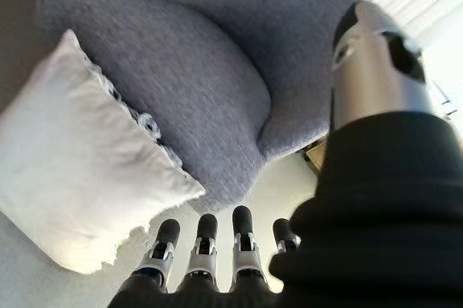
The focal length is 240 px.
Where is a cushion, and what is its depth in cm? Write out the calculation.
Location: (66, 163)
Edges: (15, 99), (128, 235)
Apparent size = √((128 - 15)² + (235 - 99)²) = 177 px
Physical size ≈ 32.2 cm
Depth = focal length × physical size / apparent size = 240 × 32.2 / 177 = 43.7 cm
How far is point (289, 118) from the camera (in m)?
0.626
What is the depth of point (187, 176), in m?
0.467
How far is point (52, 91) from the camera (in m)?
0.409
